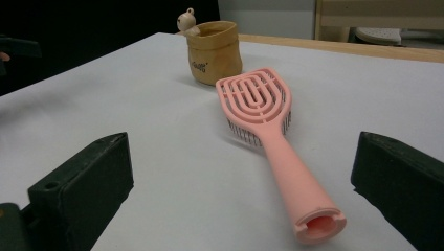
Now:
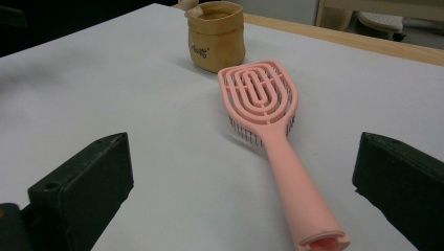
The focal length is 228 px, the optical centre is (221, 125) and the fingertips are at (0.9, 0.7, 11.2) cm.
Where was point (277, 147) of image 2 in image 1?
[273, 142]
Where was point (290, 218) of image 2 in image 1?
[287, 201]
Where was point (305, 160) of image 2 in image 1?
[303, 155]
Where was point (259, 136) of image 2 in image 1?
[256, 134]
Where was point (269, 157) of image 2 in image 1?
[267, 152]
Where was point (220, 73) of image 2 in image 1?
[218, 83]
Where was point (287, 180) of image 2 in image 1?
[283, 169]
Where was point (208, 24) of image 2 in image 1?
[205, 40]
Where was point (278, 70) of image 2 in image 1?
[271, 75]
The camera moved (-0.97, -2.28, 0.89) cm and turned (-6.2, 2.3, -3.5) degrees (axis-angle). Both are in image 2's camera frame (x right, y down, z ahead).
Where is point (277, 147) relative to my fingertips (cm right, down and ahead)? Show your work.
Match in image 1: (273, 142)
Lens distortion: small
Corrected for the turn = (273, 142) rotated by (6.2, -2.3, 3.5) degrees = (263, 120)
Disparity in y = 120 - 147 = -27 px
Pixels from centre = 120 - 125 = -5 px
Depth = (focal length × move down - pixels from centre × move ahead) / disparity = (228 × (-2.28) - (-5) × 0.89) / (-27) = (-519.84 - (-4.45)) / (-27) = -515.39 / (-27) = 19.1 cm
Right of the camera = (x - centre x) × depth / focal length = (277 - 221) × 19.1 / 228 = 4.7 cm
Down from the camera = (y - centre y) × depth / focal length = (147 - 125) × 19.1 / 228 = 1.8 cm
Offset = (right, down, depth) - fingertips = (4.7, 1.8, 19.1) - (0.9, 0.7, 11.2) = (3.8, 1.1, 7.9) cm
Between the fingers? no
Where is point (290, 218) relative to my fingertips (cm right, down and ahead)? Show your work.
Match in image 1: (287, 201)
Lens distortion: small
Corrected for the turn = (287, 201) rotated by (6.2, -2.3, 3.5) degrees = (272, 177)
Disparity in y = 177 - 218 = -41 px
Pixels from centre = 177 - 125 = 52 px
Depth = (focal length × move down - pixels from centre × move ahead) / disparity = (228 × (-2.28) - 52 × 0.89) / (-41) = (-519.84 - 46.28) / (-41) = -566.12 / (-41) = 13.8 cm
Right of the camera = (x - centre x) × depth / focal length = (290 - 221) × 13.8 / 228 = 4.2 cm
Down from the camera = (y - centre y) × depth / focal length = (218 - 125) × 13.8 / 228 = 5.6 cm
Offset = (right, down, depth) - fingertips = (4.2, 5.6, 13.8) - (0.9, 0.7, 11.2) = (3.3, 4.9, 2.6) cm
Between the fingers? no
